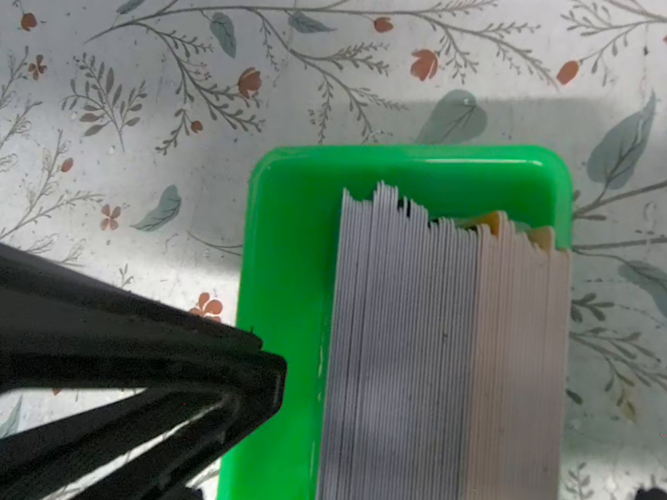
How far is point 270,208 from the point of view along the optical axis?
5.85 inches

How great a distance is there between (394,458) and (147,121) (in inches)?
7.24

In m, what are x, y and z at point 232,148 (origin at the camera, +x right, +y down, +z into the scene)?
(-0.041, -0.040, 0.206)

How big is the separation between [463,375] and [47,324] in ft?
0.27

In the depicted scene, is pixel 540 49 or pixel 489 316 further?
pixel 540 49

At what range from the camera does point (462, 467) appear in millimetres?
104

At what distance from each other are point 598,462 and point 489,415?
0.196 ft

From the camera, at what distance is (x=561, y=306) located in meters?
0.10

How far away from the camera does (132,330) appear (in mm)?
97

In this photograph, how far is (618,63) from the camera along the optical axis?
0.14 metres

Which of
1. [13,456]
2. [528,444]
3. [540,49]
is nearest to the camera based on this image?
[528,444]

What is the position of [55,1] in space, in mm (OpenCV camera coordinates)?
(-138, -120, 265)

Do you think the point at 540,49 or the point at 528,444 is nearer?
the point at 528,444

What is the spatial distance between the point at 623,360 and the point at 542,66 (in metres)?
0.10

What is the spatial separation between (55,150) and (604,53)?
9.89 inches

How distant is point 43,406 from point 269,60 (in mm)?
181

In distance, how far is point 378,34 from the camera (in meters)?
0.18

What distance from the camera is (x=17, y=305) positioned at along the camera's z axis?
8.6 cm

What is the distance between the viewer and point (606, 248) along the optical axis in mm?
135

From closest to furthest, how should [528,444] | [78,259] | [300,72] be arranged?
1. [528,444]
2. [300,72]
3. [78,259]

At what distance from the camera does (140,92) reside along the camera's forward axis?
9.16 inches

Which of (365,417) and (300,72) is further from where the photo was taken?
(300,72)

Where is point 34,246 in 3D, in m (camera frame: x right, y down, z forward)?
(-0.140, -0.001, 0.253)
